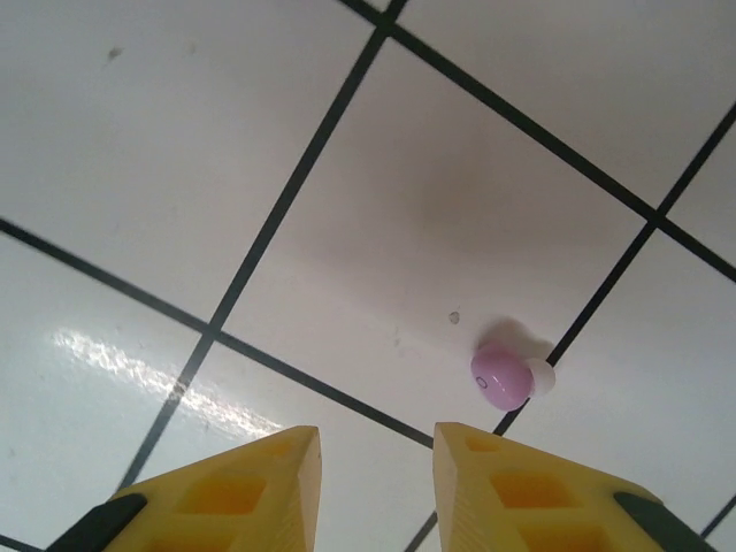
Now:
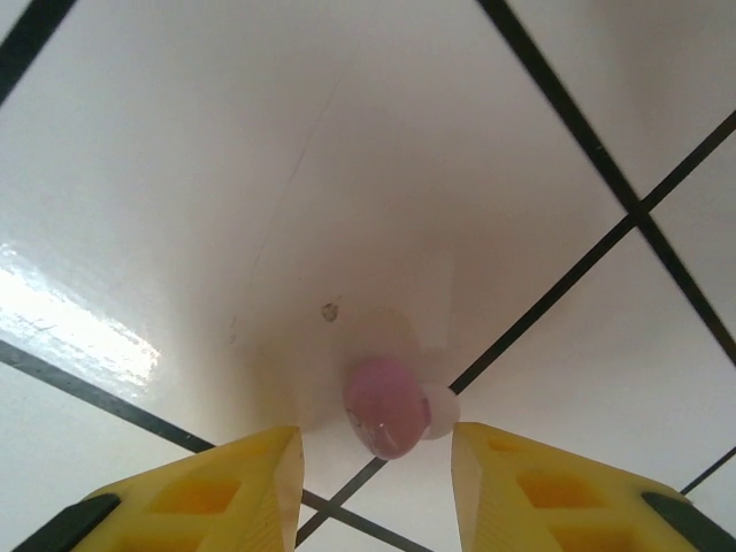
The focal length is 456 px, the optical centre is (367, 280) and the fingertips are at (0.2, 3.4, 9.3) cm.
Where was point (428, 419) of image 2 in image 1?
[532, 382]
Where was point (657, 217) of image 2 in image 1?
[673, 218]
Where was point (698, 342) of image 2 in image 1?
out of view
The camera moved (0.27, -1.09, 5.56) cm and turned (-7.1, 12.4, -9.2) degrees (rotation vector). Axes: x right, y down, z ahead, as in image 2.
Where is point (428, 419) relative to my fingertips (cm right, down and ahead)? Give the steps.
In image 1: (532, 382)
Lens distortion: small
With the camera's turn undone = (532, 382) rotated by (7.1, -12.4, 9.2) degrees = (412, 336)
Parallax in y = 336 - 419 = -83 px
Pixels from centre = 336 - 280 = 56 px
Depth = (focal length * move down - pixels from centre * move ahead) / parallax = (456 * (-1.09) - 56 * 5.56) / (-83) = (-497.04 - 311.36) / (-83) = -808.4 / (-83) = 9.7 cm
Right of the camera = (x - centre x) * depth / focal length = (428 - 367) * 9.7 / 456 = 1.3 cm
Down from the camera = (y - centre y) * depth / focal length = (419 - 280) * 9.7 / 456 = 3.0 cm
From the fingertips = (right, down, depth) - fingertips = (1.3, 3.0, 9.7) - (0.2, 3.4, 9.3) = (1.1, -0.4, 0.4) cm
Between the fingers? maybe
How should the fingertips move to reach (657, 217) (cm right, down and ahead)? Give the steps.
In image 1: (673, 218)
Lens distortion: small
With the camera's turn undone = (673, 218) rotated by (7.1, -12.4, 9.2) degrees = (560, 208)
Parallax in x = 560 - 657 = -97 px
Pixels from centre = 560 - 367 = 193 px
Depth = (focal length * move right - pixels from centre * move ahead) / parallax = (456 * 0.27 - 193 * 5.56) / (-97) = (123.12 - 1073.08) / (-97) = -949.96 / (-97) = 9.8 cm
Right of the camera = (x - centre x) * depth / focal length = (657 - 367) * 9.8 / 456 = 6.2 cm
Down from the camera = (y - centre y) * depth / focal length = (217 - 280) * 9.8 / 456 = -1.4 cm
From the fingertips = (right, down, depth) - fingertips = (6.2, -1.4, 9.8) - (0.2, 3.4, 9.3) = (6.0, -4.8, 0.5) cm
Between the fingers? no
